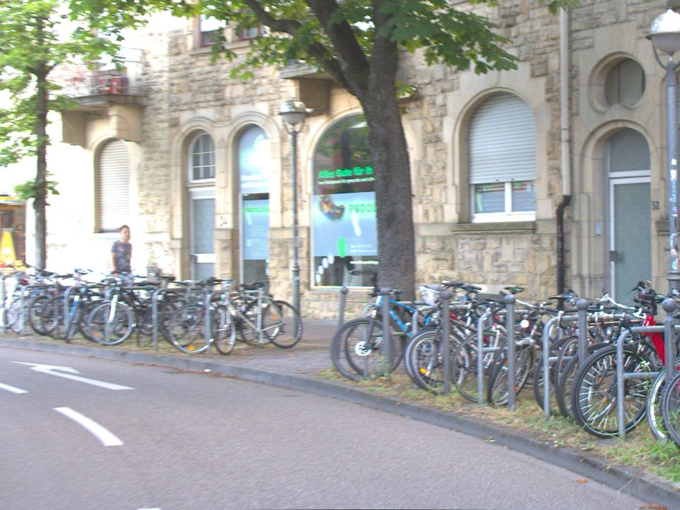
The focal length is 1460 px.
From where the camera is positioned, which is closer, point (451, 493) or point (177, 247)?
point (451, 493)

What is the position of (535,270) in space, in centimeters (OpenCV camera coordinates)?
(294, 23, 2183)

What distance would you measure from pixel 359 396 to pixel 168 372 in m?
4.81

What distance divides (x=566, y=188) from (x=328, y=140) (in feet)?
21.4

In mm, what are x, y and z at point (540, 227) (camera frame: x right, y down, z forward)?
(2982, -404, 21584)

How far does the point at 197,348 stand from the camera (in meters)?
20.0

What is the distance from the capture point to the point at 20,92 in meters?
28.0

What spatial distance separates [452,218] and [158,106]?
899 centimetres

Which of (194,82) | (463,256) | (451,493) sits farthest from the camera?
(194,82)

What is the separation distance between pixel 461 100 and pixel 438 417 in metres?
11.0

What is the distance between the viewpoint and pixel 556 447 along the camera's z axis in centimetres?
1086

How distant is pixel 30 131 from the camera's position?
29.5 m

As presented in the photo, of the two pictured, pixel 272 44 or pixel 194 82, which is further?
pixel 194 82

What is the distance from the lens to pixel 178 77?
29904 millimetres

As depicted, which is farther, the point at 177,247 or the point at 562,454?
the point at 177,247

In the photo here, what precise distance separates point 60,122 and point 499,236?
36.6 ft

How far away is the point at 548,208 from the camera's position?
71.2 ft

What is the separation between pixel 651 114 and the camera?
19.6 metres

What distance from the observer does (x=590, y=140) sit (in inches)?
818

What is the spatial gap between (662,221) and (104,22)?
1134 cm

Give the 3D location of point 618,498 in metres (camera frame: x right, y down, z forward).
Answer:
(1.80, 1.56, 9.38)

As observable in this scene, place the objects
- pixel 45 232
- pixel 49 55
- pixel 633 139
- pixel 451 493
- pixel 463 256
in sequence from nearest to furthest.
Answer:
1. pixel 451 493
2. pixel 633 139
3. pixel 463 256
4. pixel 49 55
5. pixel 45 232

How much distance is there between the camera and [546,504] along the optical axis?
29.7 feet
